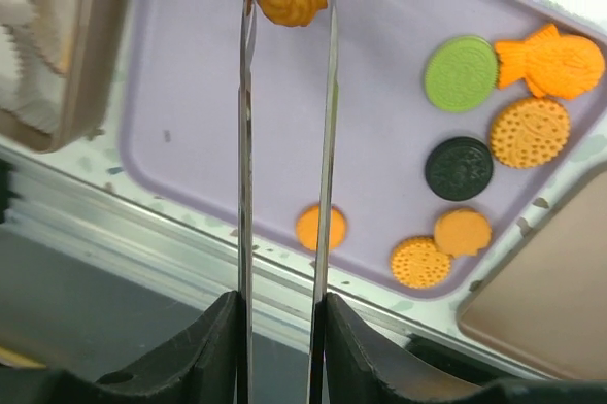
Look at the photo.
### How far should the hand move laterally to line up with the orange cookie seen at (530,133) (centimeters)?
16.3 cm right

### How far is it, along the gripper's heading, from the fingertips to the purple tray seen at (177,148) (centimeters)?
19.1 cm

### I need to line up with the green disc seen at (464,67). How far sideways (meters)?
0.115 m right

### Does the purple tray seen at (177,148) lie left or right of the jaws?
Left

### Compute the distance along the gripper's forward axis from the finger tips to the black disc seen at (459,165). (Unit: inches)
5.8 in

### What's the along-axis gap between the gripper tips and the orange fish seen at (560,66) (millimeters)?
157 mm

